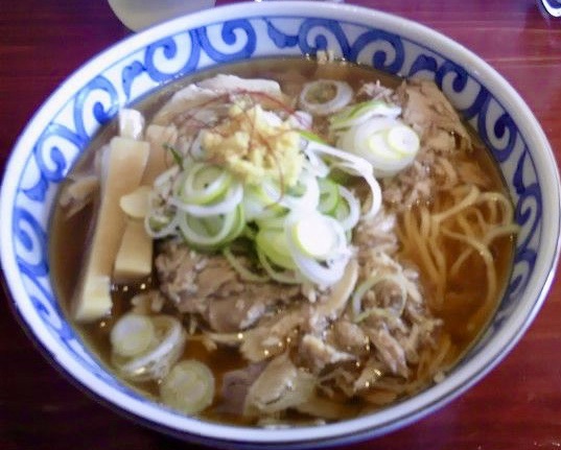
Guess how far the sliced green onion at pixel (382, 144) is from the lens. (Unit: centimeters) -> 42.6 centimeters
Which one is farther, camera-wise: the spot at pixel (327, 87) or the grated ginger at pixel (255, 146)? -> the spot at pixel (327, 87)
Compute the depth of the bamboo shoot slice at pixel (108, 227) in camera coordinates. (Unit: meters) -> 0.415 meters
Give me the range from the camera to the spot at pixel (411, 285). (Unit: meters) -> 0.402 meters
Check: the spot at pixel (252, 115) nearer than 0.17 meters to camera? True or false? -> false
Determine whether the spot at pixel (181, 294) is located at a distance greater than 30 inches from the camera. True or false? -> false
